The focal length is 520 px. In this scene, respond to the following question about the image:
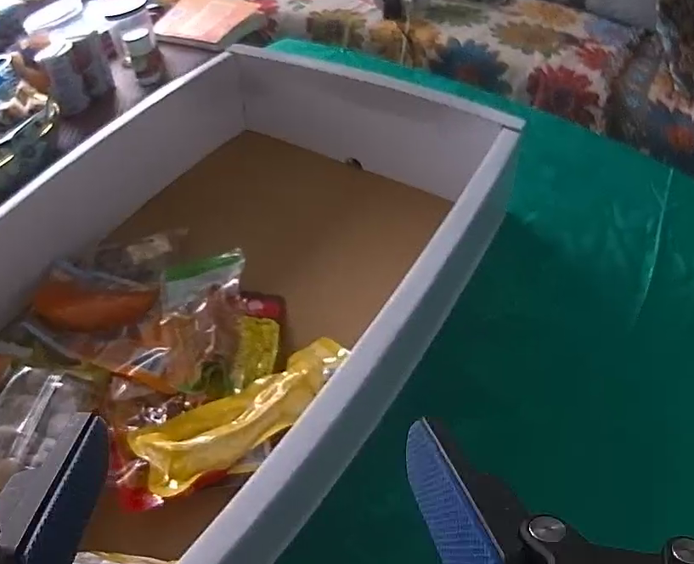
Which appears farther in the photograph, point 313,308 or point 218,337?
point 313,308

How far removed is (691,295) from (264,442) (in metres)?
0.393

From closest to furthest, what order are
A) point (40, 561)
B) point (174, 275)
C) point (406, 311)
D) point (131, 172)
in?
point (40, 561) → point (406, 311) → point (174, 275) → point (131, 172)

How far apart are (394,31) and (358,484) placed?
0.877 metres

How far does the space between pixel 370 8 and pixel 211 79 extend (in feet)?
2.184

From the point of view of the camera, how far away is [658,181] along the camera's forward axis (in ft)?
1.689

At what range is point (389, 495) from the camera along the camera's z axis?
1.013 feet

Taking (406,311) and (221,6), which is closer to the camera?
(406,311)

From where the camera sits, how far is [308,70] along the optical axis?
47.2 cm

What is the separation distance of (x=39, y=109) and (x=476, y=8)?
2.947 ft

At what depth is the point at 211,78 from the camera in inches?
19.56

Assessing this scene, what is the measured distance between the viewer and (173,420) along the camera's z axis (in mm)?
301

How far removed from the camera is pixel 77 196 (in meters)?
0.414

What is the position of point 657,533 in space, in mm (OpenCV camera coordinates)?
(217, 163, 279)

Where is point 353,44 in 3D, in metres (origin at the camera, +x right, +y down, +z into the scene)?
(0.028, -0.474, 0.983)

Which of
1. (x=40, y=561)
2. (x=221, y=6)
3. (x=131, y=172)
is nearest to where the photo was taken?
(x=40, y=561)

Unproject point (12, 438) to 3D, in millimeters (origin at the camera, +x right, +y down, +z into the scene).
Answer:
(-207, 101, 272)

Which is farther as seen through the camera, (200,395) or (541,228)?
(541,228)

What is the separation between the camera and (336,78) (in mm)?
460

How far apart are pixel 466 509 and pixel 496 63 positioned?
924 mm

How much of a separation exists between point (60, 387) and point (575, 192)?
0.492m

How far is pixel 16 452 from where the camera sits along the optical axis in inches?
10.47

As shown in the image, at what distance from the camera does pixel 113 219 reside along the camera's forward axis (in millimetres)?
464
